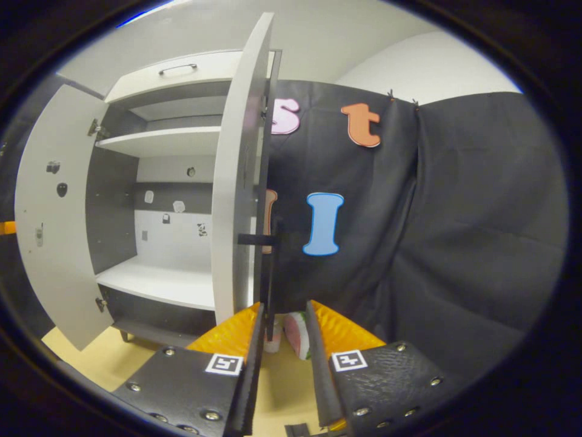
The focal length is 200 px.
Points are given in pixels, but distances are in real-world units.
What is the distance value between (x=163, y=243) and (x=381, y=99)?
1.177 m

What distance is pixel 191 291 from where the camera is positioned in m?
0.377

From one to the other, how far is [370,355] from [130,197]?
2.136 ft

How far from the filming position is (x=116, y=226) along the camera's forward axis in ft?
1.214

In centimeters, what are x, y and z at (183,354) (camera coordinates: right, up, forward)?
(-4.8, -7.1, 5.7)

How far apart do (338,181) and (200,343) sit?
2.371 feet

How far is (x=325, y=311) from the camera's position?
122 mm

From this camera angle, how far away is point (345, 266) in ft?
2.391

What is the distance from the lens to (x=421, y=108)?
0.696 m

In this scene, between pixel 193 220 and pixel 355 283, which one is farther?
pixel 355 283

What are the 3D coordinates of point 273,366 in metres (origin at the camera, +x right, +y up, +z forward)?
(-0.044, -0.500, 0.415)

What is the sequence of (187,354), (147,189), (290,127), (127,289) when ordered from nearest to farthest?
(187,354) → (127,289) → (147,189) → (290,127)

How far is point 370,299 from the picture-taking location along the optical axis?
749 millimetres

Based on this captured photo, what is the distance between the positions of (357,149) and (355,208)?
0.277 m

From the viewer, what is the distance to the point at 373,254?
0.732 m

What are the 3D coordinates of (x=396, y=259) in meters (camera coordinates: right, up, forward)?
(0.457, -0.195, 0.725)

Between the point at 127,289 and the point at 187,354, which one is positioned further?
the point at 127,289

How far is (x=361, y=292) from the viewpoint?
2.430 ft

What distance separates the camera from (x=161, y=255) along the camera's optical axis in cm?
49.6

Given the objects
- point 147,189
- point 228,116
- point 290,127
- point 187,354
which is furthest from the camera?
point 290,127

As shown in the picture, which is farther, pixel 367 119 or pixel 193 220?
pixel 367 119

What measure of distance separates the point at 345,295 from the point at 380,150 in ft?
2.375

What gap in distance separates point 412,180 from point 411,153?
5.74 inches
